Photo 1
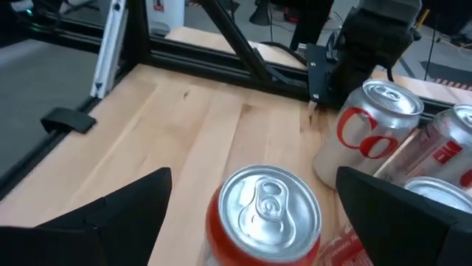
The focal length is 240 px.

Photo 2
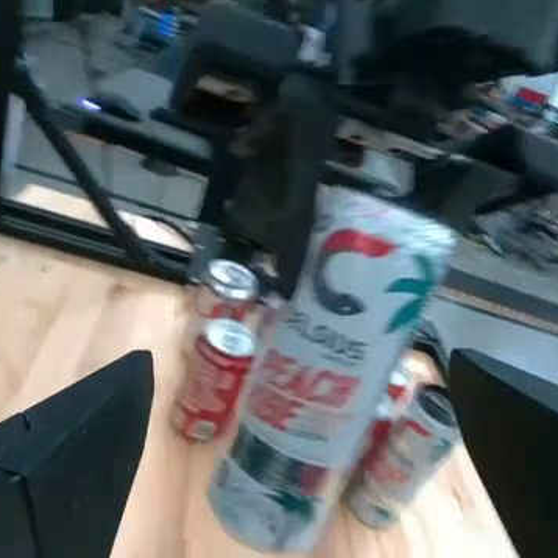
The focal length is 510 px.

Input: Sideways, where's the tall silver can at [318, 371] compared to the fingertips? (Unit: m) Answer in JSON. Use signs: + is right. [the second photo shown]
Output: {"right_m": 0.013}
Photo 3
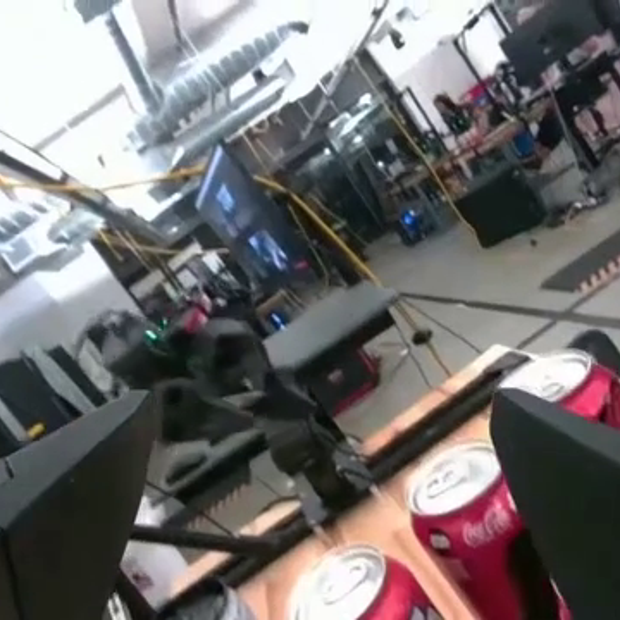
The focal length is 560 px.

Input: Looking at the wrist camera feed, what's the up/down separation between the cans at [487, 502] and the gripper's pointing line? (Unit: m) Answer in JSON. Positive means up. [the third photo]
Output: {"up_m": -0.110}
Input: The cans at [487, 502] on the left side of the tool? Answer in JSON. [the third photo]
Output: {"value": false}
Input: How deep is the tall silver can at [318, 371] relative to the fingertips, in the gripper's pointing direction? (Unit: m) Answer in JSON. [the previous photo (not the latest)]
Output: {"value_m": 0.079}
